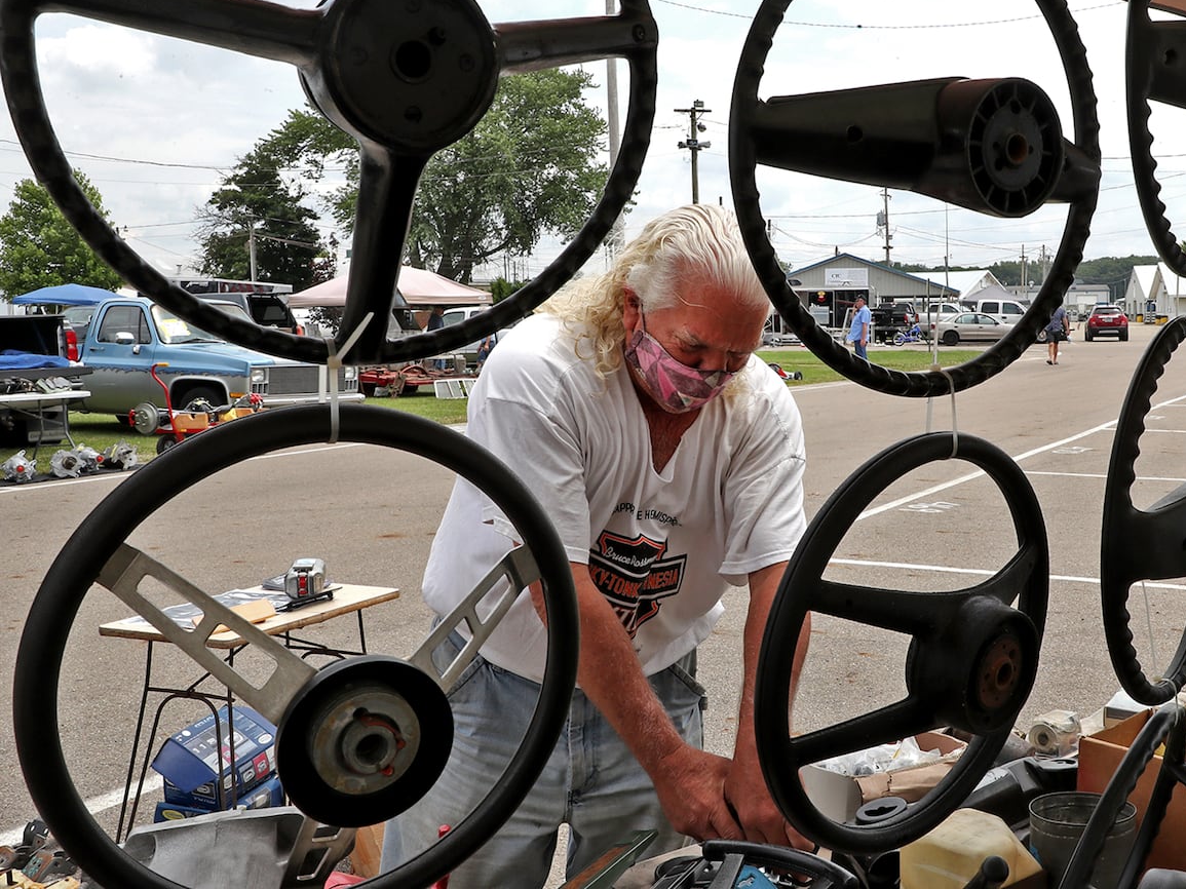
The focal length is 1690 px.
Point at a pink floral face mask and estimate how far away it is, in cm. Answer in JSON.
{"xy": [673, 375], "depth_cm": 215.3}
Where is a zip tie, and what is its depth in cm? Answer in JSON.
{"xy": [336, 373], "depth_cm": 131.0}
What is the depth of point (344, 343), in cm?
133.1
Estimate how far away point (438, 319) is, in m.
1.386
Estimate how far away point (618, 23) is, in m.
1.390
